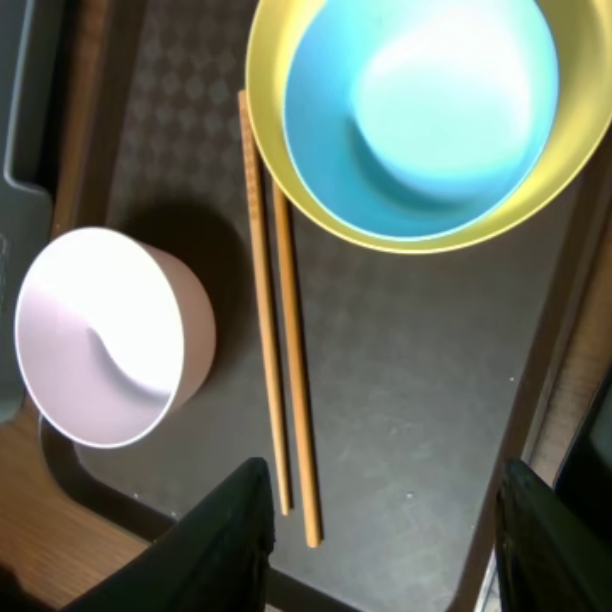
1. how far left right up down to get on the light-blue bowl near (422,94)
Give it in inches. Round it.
right by 1, up by 2
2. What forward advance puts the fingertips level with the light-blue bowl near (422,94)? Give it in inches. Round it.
9
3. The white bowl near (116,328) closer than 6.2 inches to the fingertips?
No
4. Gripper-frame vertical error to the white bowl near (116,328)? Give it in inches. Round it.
down by 3
